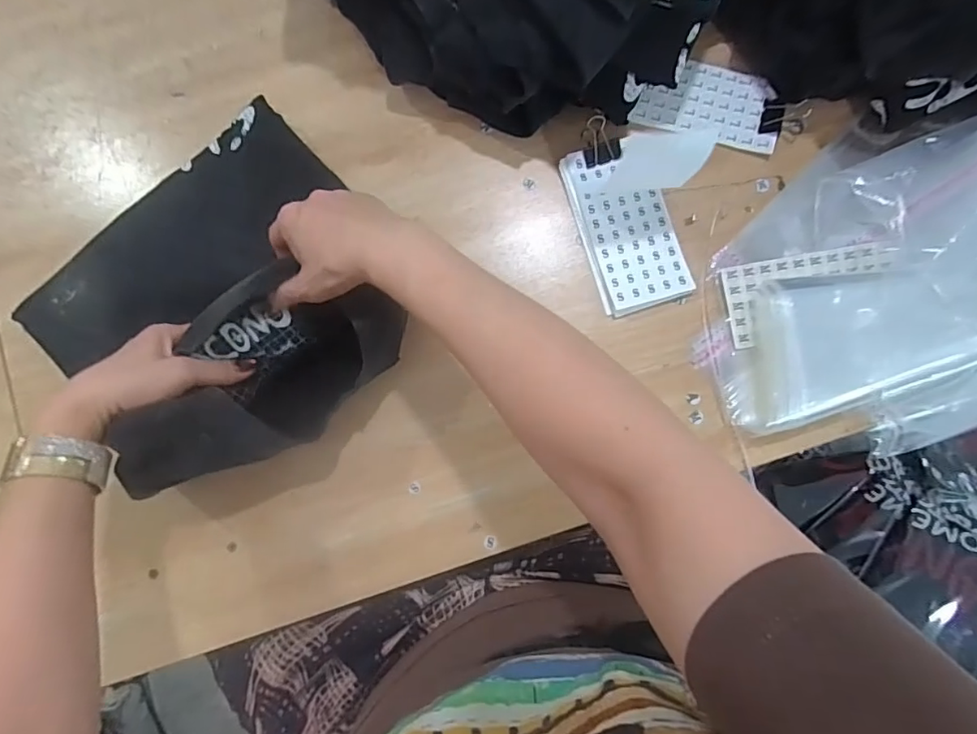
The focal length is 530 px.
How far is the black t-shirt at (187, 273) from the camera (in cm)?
40.3
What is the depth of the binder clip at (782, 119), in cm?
44.7
